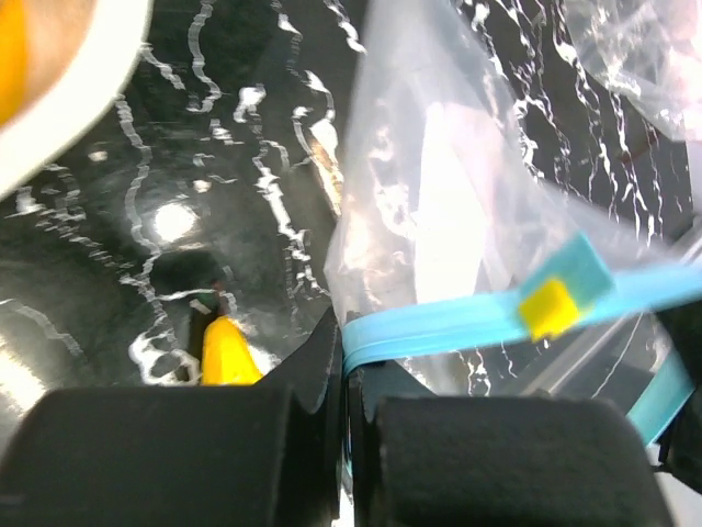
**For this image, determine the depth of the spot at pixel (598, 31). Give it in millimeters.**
~331 millimeters

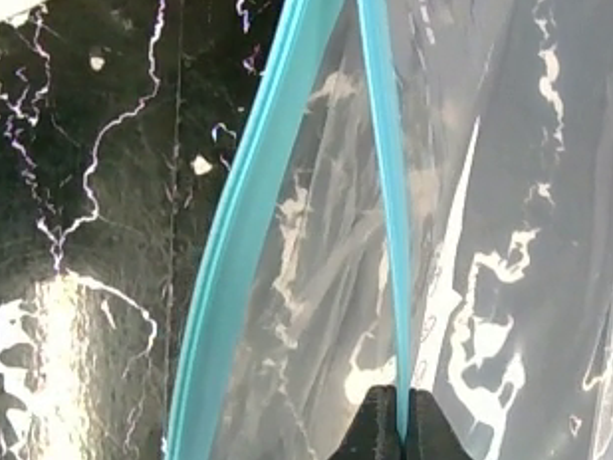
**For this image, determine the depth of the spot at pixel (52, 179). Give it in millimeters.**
~291 millimeters

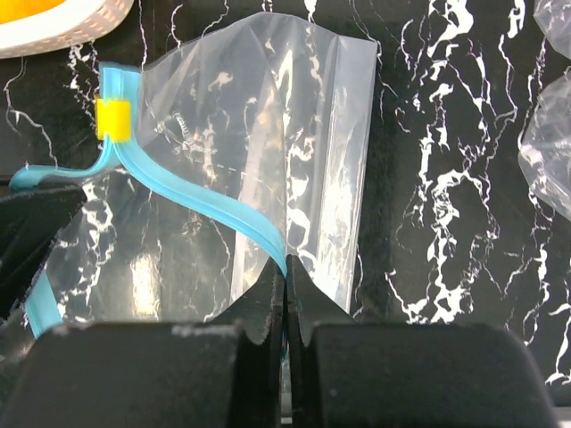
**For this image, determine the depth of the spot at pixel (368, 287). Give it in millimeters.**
~325 millimeters

